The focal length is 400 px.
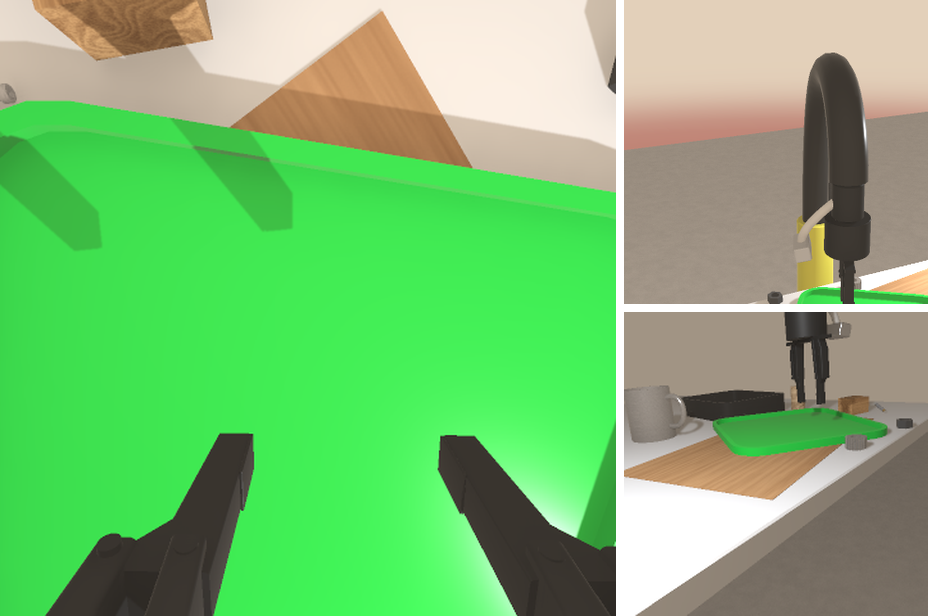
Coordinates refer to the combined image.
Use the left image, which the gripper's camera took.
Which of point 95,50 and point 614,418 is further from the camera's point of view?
point 614,418

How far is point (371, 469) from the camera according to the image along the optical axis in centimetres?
17.5

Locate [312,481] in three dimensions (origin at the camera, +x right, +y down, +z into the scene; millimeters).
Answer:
(2, 76, 175)

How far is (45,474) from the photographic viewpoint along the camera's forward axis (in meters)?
0.17

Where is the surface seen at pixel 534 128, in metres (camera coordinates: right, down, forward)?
(0.085, -0.067, 0.152)

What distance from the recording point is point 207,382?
0.16 metres

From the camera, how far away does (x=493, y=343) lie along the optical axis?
165 mm

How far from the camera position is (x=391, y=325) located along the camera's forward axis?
0.531ft

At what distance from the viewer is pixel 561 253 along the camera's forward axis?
0.521 ft

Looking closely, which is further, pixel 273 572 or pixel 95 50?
pixel 273 572

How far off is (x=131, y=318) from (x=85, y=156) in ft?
0.20

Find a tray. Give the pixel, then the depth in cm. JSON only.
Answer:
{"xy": [294, 340], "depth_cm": 16.2}

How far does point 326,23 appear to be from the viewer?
0.14 meters

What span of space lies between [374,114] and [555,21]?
0.07 m

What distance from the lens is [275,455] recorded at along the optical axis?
172mm

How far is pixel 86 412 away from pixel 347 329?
0.11m

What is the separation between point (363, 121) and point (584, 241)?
9.7 centimetres
